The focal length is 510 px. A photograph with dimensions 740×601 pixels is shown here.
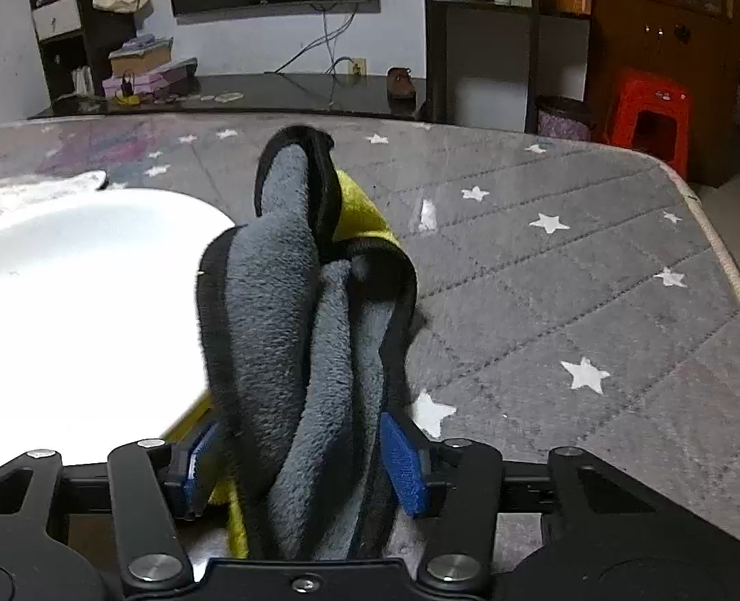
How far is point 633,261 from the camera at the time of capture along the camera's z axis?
28.3cm

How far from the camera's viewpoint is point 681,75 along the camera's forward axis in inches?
66.75

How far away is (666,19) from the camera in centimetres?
160.3

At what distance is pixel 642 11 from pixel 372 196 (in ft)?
6.656

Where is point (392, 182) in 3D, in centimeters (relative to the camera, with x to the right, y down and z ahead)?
(1.7, -8.6, 36.5)

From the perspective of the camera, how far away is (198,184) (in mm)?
371

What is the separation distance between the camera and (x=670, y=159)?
164.8 cm

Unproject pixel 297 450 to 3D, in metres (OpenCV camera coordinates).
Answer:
(-0.020, 0.044, 0.143)

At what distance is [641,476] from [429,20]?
1.789 metres

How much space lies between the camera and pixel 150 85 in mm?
2044

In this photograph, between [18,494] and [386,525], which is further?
[386,525]

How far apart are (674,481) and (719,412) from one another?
5.2 cm

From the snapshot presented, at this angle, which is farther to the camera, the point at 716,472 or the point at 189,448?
the point at 716,472

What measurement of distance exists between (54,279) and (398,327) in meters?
0.194

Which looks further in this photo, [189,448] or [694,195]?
[694,195]

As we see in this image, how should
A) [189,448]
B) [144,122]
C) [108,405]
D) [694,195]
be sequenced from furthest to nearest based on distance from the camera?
[144,122], [694,195], [108,405], [189,448]

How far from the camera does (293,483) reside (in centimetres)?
13.6

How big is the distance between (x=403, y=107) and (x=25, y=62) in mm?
1946

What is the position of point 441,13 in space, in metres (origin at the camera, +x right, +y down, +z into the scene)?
(0.287, -1.032, 1.629)

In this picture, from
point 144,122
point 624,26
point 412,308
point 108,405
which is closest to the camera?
point 108,405

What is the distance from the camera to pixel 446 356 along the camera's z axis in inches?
8.76

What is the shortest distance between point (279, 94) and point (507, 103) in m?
0.940

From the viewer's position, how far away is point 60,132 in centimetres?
53.9
